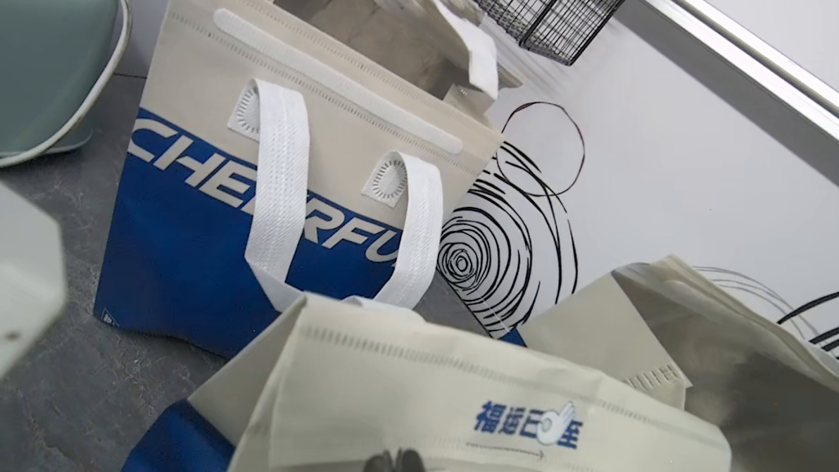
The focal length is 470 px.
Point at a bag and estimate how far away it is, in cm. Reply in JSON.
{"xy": [300, 164], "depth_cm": 23.3}
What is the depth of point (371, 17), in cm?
33.3
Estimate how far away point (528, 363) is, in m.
0.128
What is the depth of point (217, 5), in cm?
23.0
